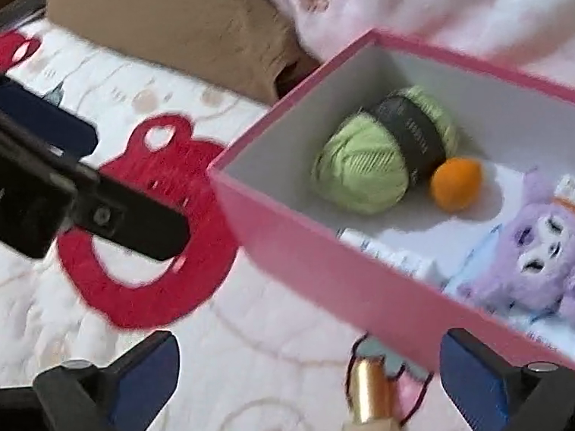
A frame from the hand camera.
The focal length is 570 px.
**If a sheet were pulled sideways across the picture so it covered the green yarn ball seen at (x=375, y=162) before the purple plush toy, which side would it come from, right or left?**
left

**Sharing only one half of the picture, right or left, which half would mostly leave out the small orange ball seen at (x=455, y=183)?**
left

**With x set to the purple plush toy's center column, would img[:, x:] contain the small orange ball seen at (x=455, y=183)'s center?**
no

